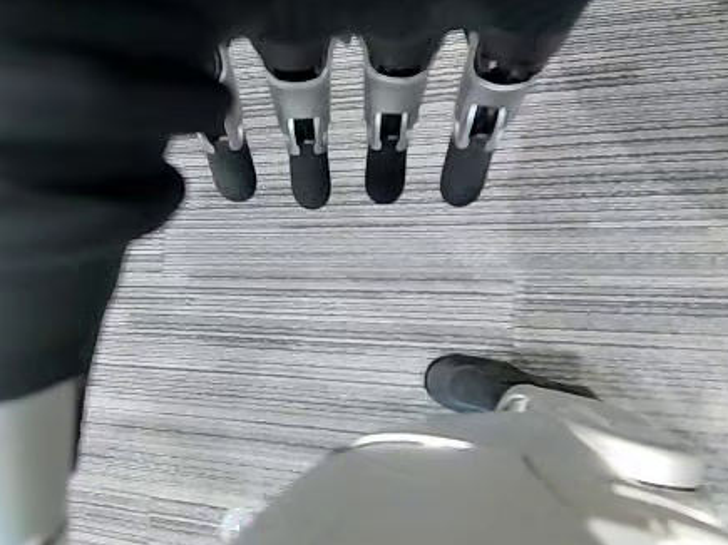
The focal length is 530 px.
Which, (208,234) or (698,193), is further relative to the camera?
(208,234)

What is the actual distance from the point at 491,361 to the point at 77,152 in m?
0.522

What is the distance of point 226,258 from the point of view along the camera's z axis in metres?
0.598

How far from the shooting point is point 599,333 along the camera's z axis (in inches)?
20.49

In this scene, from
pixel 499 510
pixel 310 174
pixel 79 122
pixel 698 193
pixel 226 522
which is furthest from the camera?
pixel 226 522

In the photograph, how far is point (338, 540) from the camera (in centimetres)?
9.6

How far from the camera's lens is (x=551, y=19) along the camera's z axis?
0.086 meters

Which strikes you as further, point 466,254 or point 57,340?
point 466,254

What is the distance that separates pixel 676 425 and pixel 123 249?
0.565m

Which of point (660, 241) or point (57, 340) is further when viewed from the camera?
point (660, 241)

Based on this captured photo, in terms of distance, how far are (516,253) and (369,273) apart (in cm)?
14.8

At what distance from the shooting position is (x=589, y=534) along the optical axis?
12.6cm

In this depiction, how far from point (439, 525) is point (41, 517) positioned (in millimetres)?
71

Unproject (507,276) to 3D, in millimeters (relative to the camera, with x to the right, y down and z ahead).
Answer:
(141, 5, 537)

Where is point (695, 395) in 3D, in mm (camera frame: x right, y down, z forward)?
(300, 113, 505)

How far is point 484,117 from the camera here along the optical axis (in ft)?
0.457

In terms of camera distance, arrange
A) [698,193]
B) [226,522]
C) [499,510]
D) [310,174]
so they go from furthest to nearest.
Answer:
1. [226,522]
2. [698,193]
3. [310,174]
4. [499,510]

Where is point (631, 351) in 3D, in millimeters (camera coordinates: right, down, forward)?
(249, 75, 516)

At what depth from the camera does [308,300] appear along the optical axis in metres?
0.578

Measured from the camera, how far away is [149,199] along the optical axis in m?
0.060

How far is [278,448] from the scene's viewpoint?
58.3 centimetres

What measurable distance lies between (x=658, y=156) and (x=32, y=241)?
1.841 ft

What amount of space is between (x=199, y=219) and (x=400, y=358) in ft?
0.919
